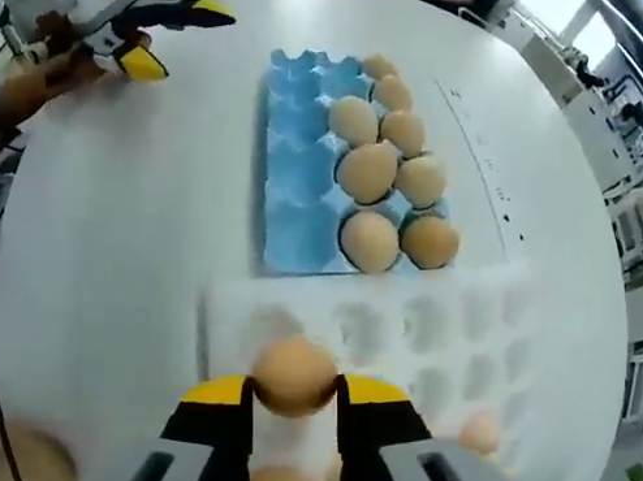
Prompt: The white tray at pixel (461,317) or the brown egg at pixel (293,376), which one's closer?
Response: brown egg

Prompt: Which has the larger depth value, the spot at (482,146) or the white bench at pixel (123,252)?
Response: spot at (482,146)

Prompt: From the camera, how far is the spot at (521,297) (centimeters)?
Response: 21.0

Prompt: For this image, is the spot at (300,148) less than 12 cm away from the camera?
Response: no

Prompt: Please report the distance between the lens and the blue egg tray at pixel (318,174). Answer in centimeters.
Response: 20.2

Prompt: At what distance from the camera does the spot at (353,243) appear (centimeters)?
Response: 18.0

